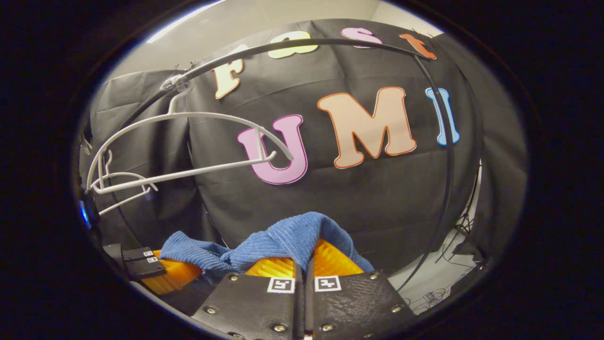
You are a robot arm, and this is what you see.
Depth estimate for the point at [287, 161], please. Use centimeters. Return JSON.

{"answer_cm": 58.6}

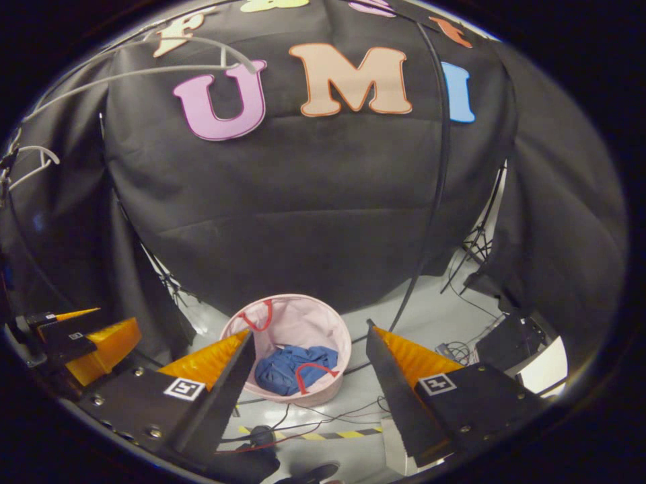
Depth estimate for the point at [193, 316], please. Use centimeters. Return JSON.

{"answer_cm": 109.2}

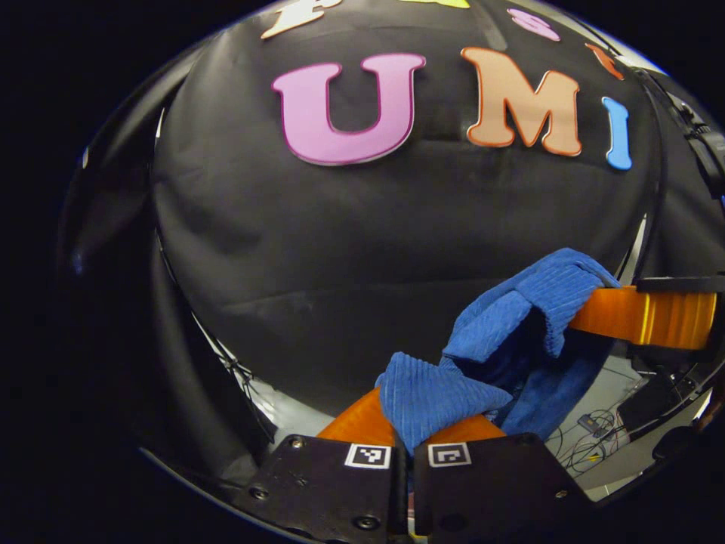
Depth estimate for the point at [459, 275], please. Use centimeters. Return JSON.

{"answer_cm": 51.4}

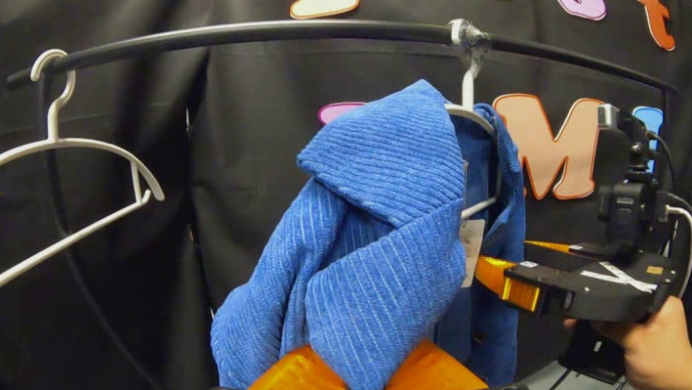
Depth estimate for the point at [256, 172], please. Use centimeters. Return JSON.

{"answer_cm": 71.7}

